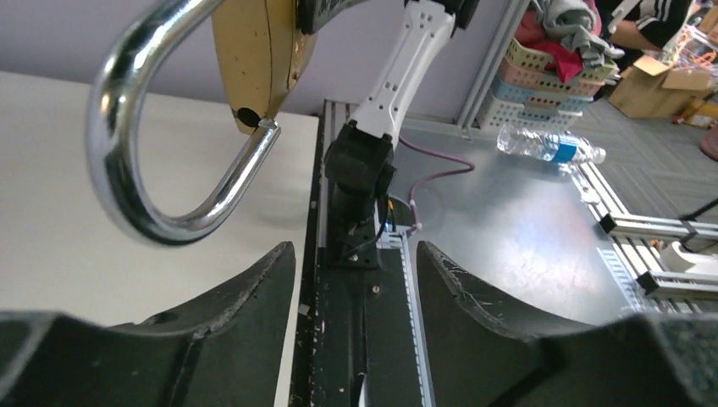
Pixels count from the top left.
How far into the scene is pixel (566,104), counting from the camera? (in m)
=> Around 0.74 meters.
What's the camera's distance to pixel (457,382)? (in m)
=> Its depth is about 0.09 meters.
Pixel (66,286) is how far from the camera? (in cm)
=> The camera is 40 centimeters from pixel (66,286).
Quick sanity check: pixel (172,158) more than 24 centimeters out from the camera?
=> yes
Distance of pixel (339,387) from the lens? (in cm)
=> Roughly 38 centimeters from the viewpoint.
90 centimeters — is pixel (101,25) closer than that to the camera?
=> yes
